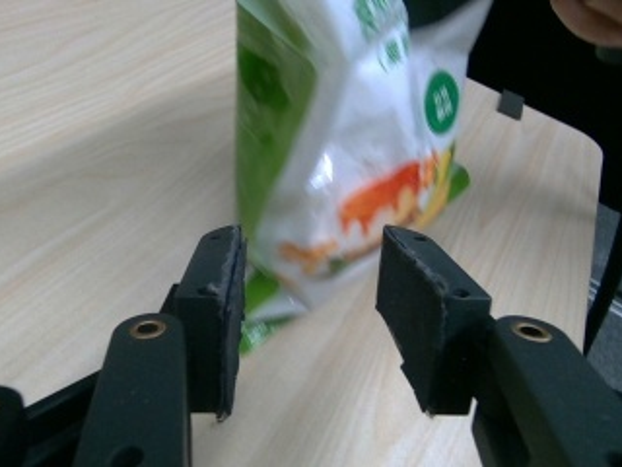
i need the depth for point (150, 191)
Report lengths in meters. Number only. 0.212
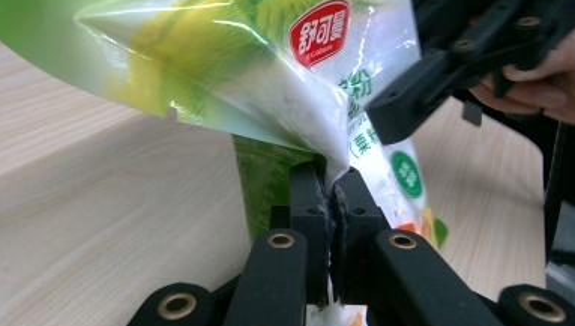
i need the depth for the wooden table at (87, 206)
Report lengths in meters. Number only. 0.169
